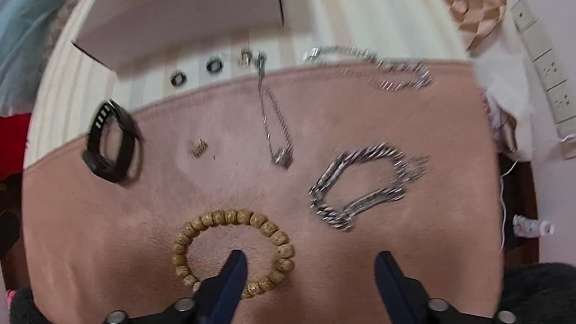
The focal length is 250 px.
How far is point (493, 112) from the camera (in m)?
0.427
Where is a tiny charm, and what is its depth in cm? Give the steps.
Location: (408, 170)
Edge pixels: (313, 210), (404, 157)
Apparent size = sqrt((404 - 313)^2 + (210 - 157)^2) = 105 px
Physical size ≈ 7.2 cm
Depth = focal length * physical size / apparent size = 250 * 7.2 / 105 = 17.1 cm
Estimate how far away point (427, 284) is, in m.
0.155
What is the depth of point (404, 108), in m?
0.166
